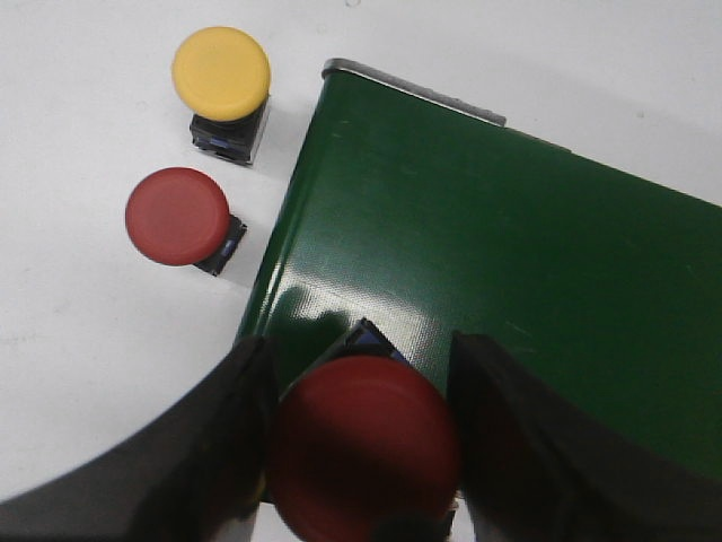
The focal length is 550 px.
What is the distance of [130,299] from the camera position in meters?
0.276

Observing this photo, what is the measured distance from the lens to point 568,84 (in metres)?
0.324

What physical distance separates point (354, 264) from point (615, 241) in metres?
0.115

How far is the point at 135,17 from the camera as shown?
0.292 m

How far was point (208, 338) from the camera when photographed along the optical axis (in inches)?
10.97

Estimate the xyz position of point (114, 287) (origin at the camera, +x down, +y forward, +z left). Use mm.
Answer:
(20, 275, 122)

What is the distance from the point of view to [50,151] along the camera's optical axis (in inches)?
10.96

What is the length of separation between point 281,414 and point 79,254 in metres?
0.211

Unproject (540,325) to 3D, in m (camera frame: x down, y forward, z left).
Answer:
(0.034, 0.234, -0.075)

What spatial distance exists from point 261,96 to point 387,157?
5.7 centimetres

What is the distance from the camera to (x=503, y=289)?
0.765 ft

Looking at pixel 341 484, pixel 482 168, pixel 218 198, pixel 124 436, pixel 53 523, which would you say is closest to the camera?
pixel 53 523

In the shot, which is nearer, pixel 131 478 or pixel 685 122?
pixel 131 478

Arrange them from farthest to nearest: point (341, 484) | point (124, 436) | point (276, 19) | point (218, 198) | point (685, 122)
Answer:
1. point (685, 122)
2. point (276, 19)
3. point (124, 436)
4. point (218, 198)
5. point (341, 484)

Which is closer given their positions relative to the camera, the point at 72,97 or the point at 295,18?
the point at 72,97

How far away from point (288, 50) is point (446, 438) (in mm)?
250

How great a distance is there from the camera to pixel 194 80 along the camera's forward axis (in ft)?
0.717

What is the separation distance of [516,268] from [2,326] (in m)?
0.240

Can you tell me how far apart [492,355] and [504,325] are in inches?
5.02

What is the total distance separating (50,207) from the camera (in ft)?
0.903

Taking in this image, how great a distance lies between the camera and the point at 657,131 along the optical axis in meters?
0.329

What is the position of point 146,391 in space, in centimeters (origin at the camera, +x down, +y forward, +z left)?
(7.1, 27.1, 10.5)

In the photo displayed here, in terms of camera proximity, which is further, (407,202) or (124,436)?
(124,436)
